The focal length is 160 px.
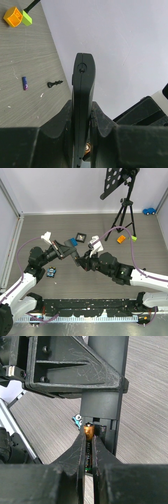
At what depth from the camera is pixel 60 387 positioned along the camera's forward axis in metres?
0.15

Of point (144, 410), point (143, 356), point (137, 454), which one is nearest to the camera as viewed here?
point (137, 454)

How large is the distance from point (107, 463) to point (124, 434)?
315 mm

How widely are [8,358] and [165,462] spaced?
0.33 metres

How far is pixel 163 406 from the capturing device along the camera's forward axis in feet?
1.24

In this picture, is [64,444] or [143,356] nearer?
[64,444]

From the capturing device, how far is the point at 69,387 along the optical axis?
0.14 m

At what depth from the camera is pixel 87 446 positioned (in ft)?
0.46

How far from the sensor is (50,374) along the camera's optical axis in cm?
15.7

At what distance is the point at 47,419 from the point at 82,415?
0.38 meters

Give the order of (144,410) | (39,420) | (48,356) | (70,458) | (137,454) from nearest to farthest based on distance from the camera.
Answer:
1. (70,458)
2. (48,356)
3. (137,454)
4. (144,410)
5. (39,420)

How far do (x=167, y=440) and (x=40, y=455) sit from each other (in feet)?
1.09

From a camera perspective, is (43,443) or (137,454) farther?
(43,443)

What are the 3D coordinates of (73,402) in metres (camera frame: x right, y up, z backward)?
(-0.033, 0.053, -0.496)

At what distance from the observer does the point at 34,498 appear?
0.106ft

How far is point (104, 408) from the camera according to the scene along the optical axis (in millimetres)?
139

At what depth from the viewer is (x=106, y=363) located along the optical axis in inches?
5.27

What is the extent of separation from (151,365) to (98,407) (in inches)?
14.95

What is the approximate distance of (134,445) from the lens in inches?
14.31

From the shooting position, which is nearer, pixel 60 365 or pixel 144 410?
pixel 60 365

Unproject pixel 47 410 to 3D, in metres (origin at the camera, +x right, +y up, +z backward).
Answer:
(-0.118, 0.029, -0.526)

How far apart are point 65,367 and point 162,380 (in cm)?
34.6

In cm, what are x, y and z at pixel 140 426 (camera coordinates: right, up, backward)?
(13.7, -1.6, -37.7)
